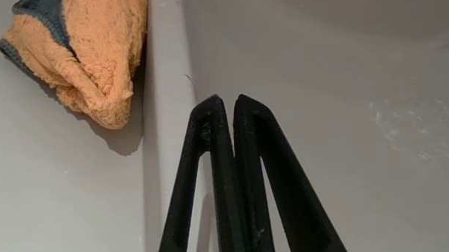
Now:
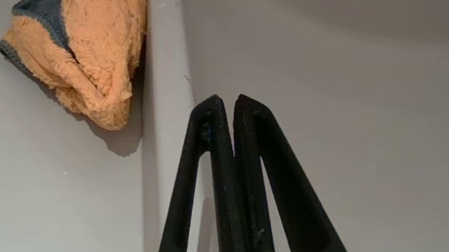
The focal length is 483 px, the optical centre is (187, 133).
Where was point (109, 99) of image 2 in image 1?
[110, 98]
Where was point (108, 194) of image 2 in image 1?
[109, 193]
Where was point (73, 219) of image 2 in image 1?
[74, 219]
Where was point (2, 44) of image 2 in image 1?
[2, 43]
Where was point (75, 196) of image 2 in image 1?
[75, 196]
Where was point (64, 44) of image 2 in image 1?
[65, 43]
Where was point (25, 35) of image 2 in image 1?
[26, 34]
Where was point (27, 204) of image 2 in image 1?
[28, 203]
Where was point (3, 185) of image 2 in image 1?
[3, 184]
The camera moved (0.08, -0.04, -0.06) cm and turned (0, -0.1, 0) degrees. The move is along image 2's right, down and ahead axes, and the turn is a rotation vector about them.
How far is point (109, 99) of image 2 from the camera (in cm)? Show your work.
Same point in image 1: (110, 98)
Lens distortion: small
Without the rotation = (110, 98) rotated by (0, 0.1, 0) degrees = (111, 98)
Parallax in x = 111 − 109 = 2 px, too small to triangulate
Depth by eye ≈ 21.5 cm
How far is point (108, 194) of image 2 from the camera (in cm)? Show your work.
Same point in image 1: (109, 193)
Lens distortion: small
Without the rotation = (109, 193) rotated by (0, 0.1, 0) degrees = (110, 193)
Parallax in x = 110 − 108 = 2 px, too small to triangulate
Depth by eye ≈ 23.2 cm
